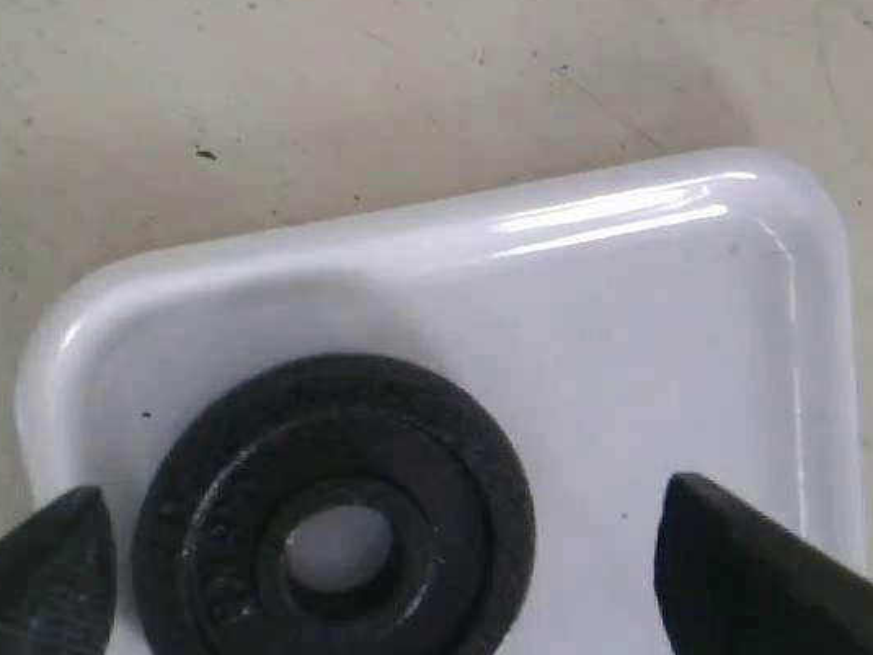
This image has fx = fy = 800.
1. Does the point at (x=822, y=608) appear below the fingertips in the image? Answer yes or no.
Yes.
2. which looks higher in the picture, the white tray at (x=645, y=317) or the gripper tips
The white tray at (x=645, y=317).
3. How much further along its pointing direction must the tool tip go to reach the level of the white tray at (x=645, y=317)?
~8.8 centimeters.
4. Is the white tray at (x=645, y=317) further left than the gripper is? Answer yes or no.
No.
